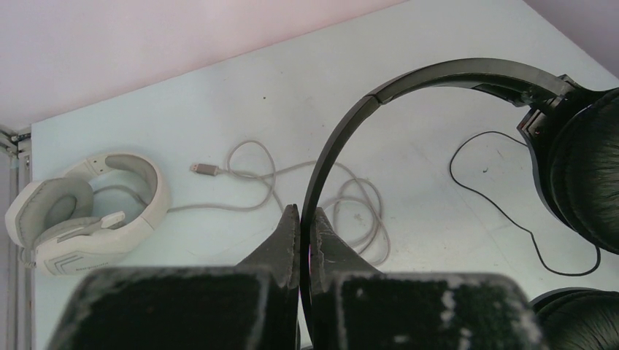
Check whether the distance from the camera to pixel [112, 162] exceeds 980 mm. (Y/N)
=> N.
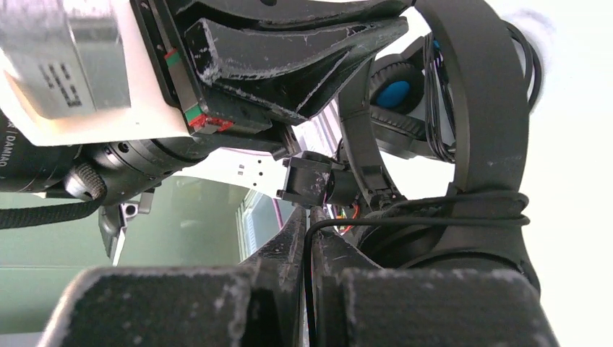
Check whether the distance from the camera to pixel [445, 106] exceeds 300 mm. (Y/N)
=> Y.
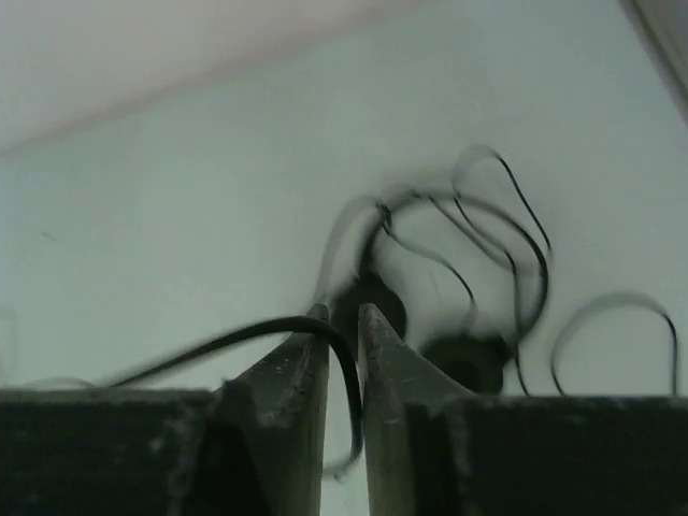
Check whether the distance from the camera to pixel [43, 346] exceeds 1000 mm. (Y/N)
=> N.
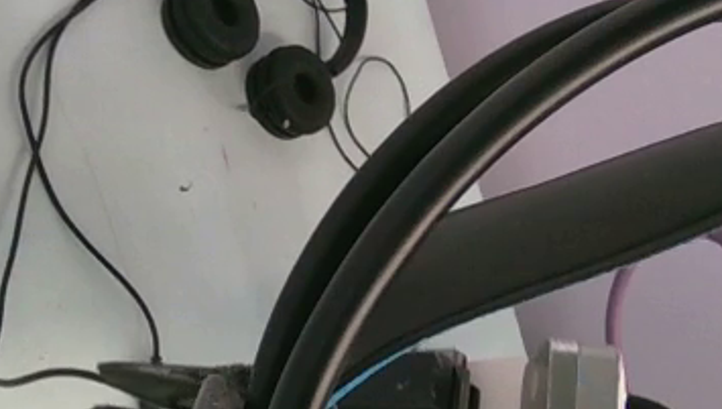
Check whether the distance from the camera to pixel [90, 53] exceeds 300 mm. (Y/N)
=> Y.
